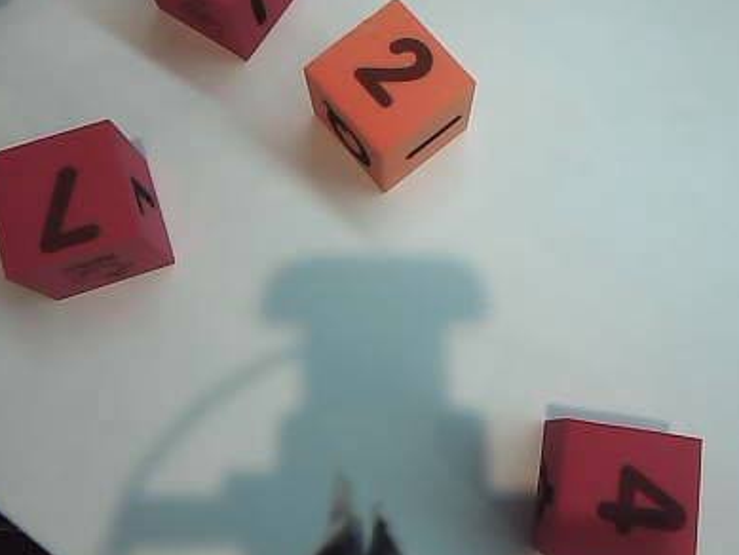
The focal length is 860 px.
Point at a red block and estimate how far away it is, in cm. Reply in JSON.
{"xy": [73, 198], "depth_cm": 33.0}
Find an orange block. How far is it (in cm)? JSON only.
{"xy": [392, 94], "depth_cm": 34.9}
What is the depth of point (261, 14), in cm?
38.8
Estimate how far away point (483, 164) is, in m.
0.396
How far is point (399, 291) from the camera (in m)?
0.378
